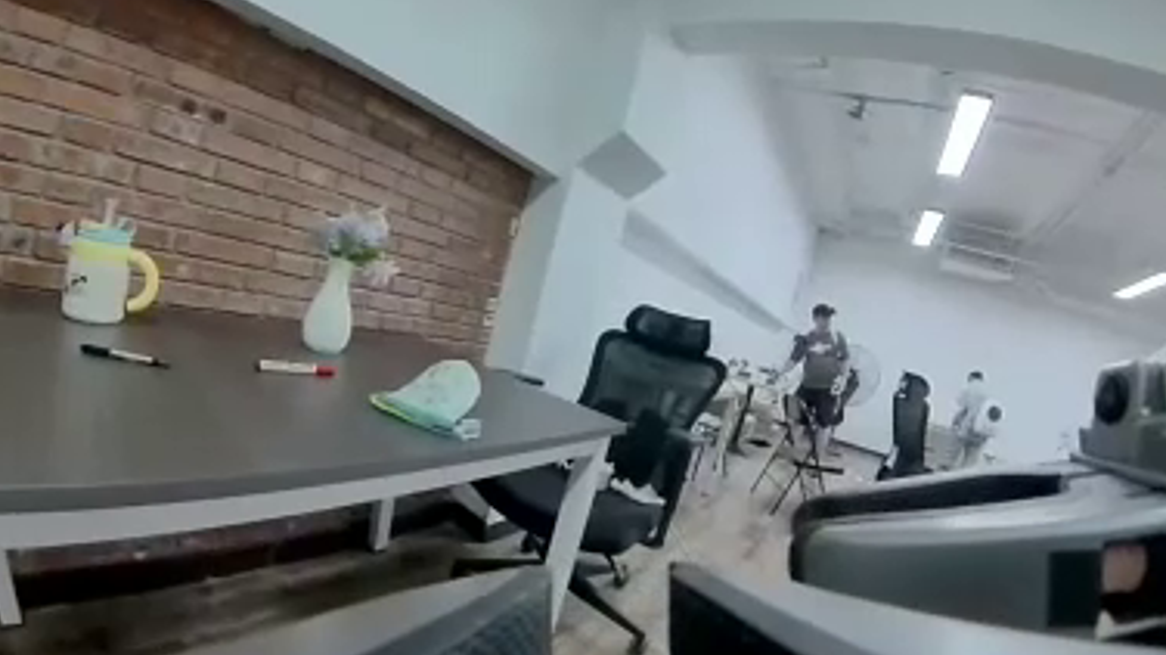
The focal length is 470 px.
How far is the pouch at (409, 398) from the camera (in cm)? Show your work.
True span ≈ 17.6 cm
Endpoints: (370, 398), (479, 398)
Span in the image = 479 − 370 = 109 px
Depth = focal length × true span ÷ span in the image = 470 × 17.6 ÷ 109 = 75.9 cm
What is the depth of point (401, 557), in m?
1.447
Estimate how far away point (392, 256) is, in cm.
131.2
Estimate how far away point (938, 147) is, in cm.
332.5
